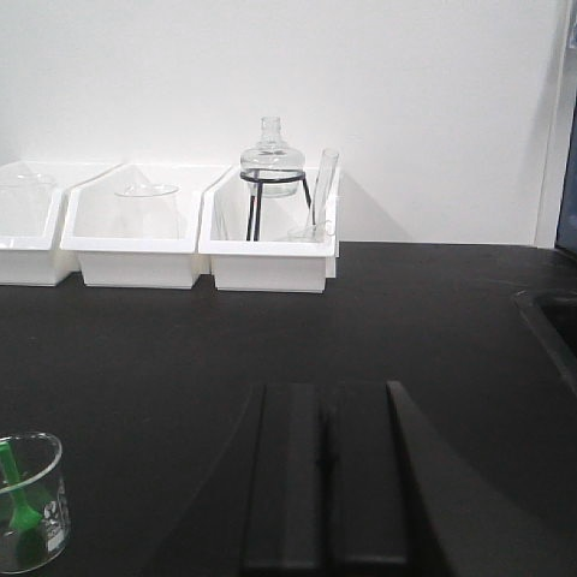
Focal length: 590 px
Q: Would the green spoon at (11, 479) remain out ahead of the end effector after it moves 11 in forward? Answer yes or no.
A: no
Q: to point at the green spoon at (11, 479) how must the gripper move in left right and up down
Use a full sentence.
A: To aim the arm at the green spoon at (11, 479), jog it 6.7 in left and 6.1 in down.
